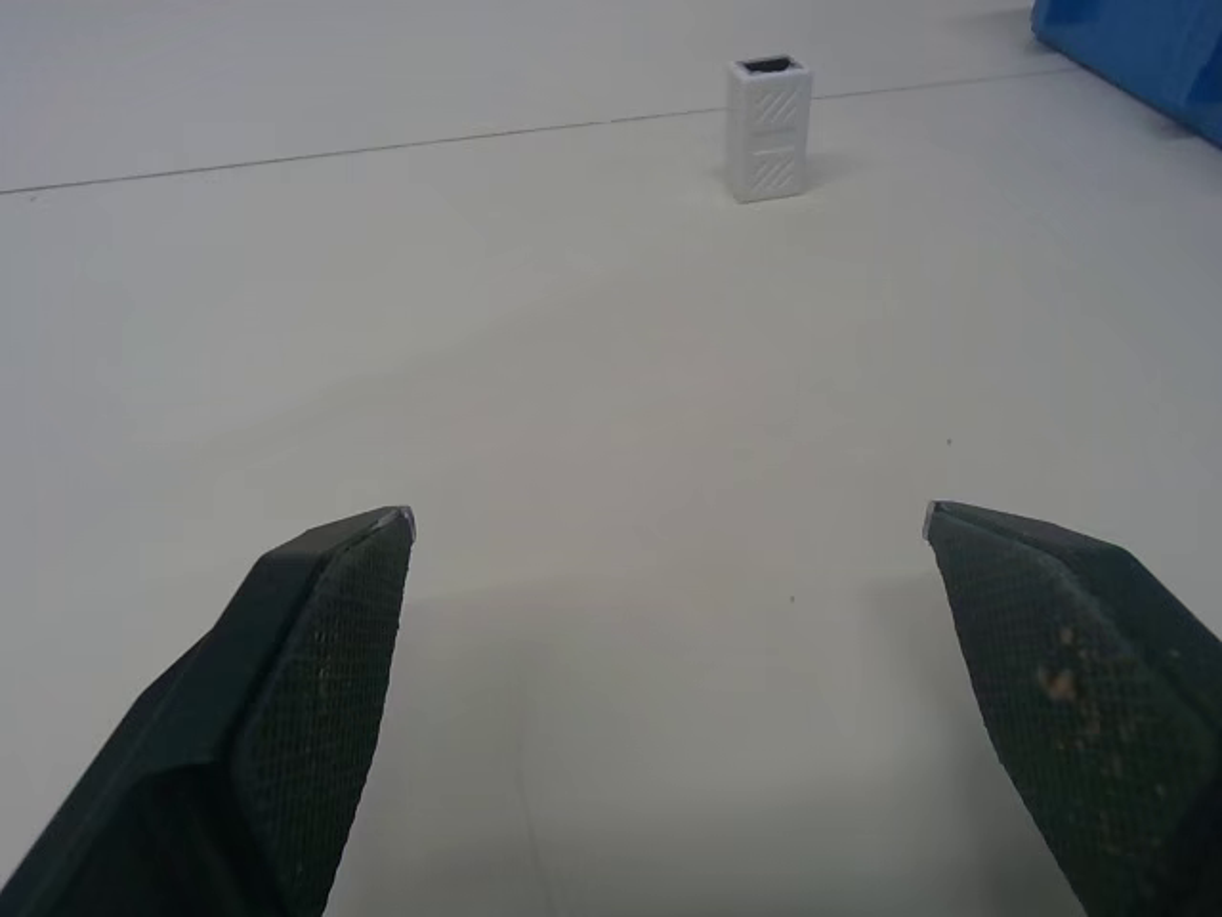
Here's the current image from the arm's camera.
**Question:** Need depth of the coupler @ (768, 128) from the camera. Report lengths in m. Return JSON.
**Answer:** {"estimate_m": 0.21}

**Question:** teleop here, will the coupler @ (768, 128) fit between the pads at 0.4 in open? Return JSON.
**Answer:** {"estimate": false}

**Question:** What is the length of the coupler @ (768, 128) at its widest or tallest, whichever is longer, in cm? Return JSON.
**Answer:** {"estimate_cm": 4}

